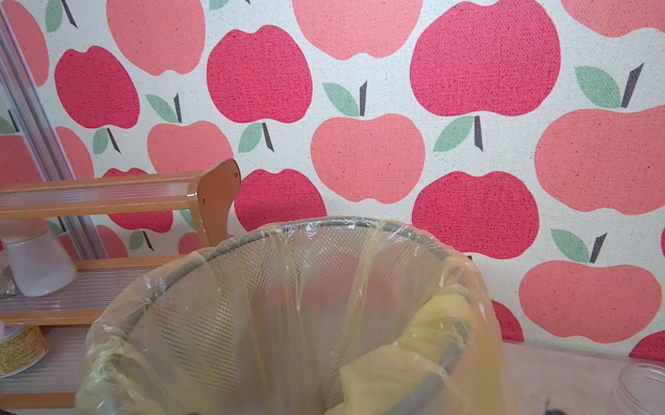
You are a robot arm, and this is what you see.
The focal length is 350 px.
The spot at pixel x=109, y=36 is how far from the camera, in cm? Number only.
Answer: 66.8
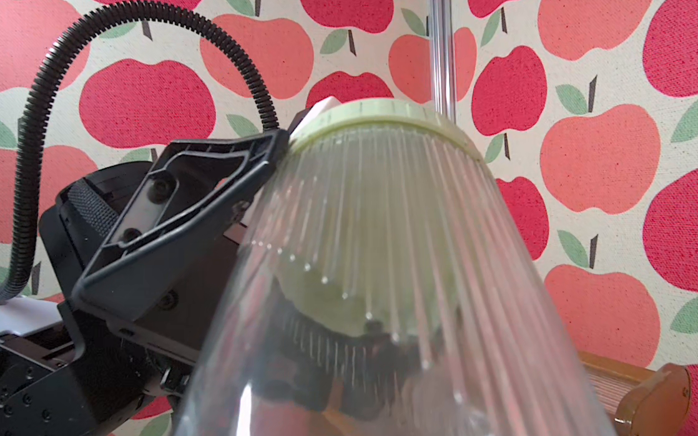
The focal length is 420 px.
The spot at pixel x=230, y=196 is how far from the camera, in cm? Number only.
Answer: 13.2
